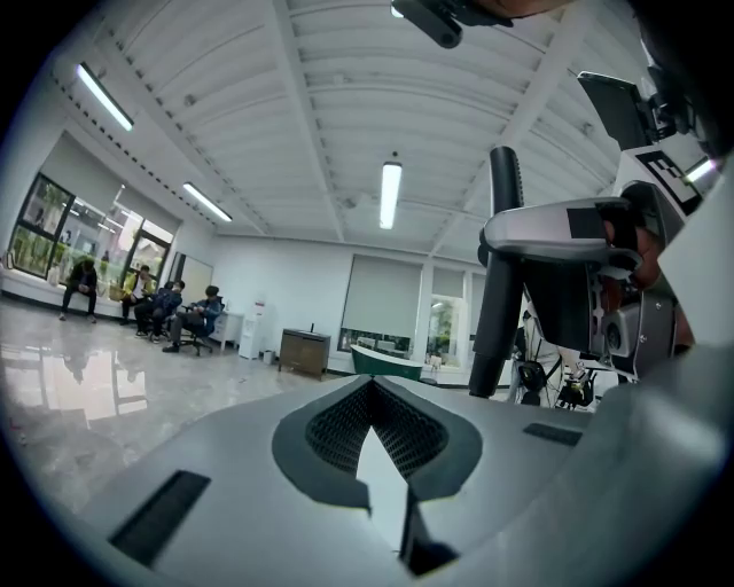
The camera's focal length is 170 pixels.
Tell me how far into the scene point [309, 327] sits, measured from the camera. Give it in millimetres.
Roughly 3257 mm.
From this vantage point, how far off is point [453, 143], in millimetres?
Roughly 1303 mm.
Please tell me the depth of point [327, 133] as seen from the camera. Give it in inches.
Roughly 54.7 in.
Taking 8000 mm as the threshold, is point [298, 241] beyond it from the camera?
No.
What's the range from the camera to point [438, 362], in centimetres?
Roughly 312.9 cm.
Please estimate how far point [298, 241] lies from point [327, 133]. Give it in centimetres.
Roughly 252.9 cm.
